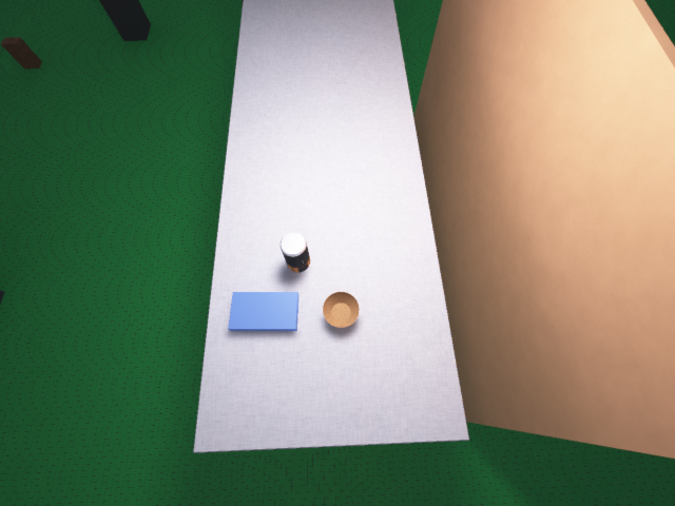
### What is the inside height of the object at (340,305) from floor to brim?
About 3 cm

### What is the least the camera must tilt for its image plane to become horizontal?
About 23 deg

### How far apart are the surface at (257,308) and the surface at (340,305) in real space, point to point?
About 21 cm

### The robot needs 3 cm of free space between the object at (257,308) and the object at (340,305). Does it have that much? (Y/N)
Y

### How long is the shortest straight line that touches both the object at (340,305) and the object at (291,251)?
About 11 cm

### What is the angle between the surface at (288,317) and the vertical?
About 90 deg

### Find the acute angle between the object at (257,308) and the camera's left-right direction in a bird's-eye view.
About 0 deg

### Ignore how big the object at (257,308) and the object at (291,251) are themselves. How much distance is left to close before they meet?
About 6 cm

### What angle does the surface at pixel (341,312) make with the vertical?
About 90 deg

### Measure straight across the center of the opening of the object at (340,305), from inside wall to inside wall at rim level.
About 9 cm

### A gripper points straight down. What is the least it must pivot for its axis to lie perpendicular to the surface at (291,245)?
About 0 deg

